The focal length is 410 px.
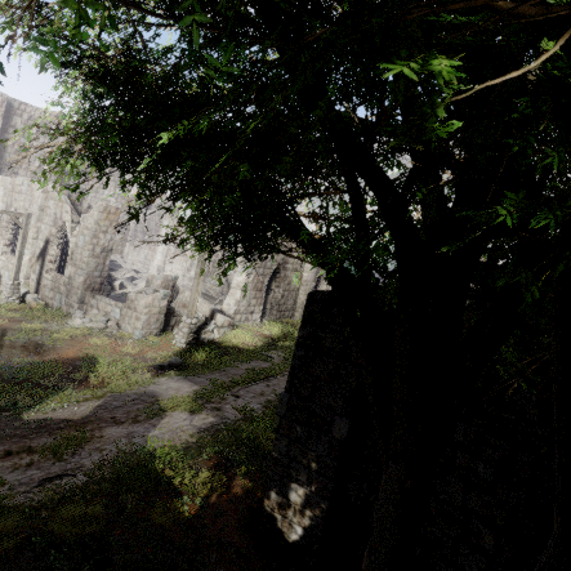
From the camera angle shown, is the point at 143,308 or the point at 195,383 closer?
the point at 195,383

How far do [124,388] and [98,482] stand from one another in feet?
14.4

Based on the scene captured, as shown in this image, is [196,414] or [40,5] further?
[196,414]

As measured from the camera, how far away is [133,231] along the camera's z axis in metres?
40.0

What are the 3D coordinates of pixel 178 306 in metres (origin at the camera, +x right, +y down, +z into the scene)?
(-6.44, 1.14, 24.56)

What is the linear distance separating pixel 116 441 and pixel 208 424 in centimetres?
249

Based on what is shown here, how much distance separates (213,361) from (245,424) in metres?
5.14

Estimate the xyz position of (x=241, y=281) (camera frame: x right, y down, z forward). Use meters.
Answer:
(-2.65, -0.31, 24.25)

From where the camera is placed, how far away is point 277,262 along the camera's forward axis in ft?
88.1

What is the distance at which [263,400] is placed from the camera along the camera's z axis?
14.2m

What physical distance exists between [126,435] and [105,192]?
104 ft

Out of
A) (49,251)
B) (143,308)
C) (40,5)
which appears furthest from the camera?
(49,251)

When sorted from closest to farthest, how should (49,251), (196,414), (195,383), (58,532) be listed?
(58,532)
(196,414)
(195,383)
(49,251)

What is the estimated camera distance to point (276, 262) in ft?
87.7

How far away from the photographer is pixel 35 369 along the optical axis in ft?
42.4

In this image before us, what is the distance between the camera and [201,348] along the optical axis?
18.6 m

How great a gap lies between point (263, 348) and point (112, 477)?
492 inches

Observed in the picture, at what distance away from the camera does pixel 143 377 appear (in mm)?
14025

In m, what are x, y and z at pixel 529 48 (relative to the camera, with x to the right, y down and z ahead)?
(0.65, -0.64, 1.07)

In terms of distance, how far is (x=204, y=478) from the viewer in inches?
366

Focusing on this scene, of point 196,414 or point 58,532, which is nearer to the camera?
point 58,532

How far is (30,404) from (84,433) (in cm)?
217

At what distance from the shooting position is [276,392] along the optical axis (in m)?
15.2
